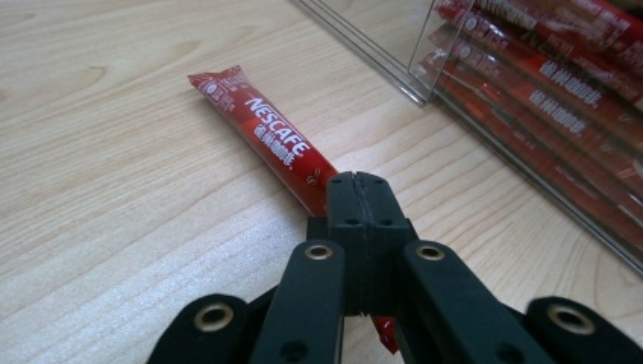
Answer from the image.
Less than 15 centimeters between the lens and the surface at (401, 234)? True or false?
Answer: true
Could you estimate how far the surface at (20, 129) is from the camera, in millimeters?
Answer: 138 millimeters
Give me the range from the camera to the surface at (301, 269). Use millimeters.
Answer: 66 millimeters
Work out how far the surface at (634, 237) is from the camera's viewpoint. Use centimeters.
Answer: 13.0 centimeters
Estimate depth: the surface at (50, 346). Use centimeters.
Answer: 9.7 centimeters
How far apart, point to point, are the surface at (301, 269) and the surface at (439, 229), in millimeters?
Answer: 88 millimeters
